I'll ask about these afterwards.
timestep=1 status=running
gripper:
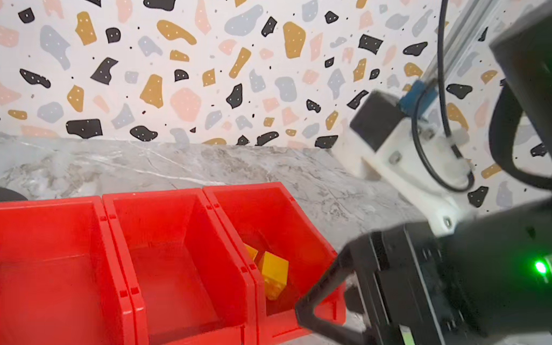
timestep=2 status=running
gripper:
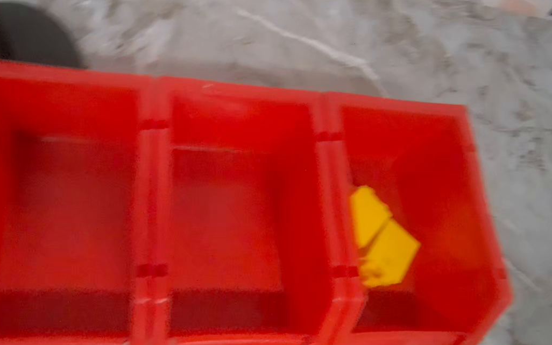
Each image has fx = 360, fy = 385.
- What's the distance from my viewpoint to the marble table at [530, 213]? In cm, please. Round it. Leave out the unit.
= 42
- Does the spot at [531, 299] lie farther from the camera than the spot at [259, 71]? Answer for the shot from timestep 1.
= No.
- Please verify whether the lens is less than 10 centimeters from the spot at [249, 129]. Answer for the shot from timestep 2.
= No.
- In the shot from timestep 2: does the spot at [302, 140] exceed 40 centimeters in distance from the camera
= No.
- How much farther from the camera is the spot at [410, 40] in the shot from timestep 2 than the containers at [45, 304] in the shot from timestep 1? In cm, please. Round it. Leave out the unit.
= 14
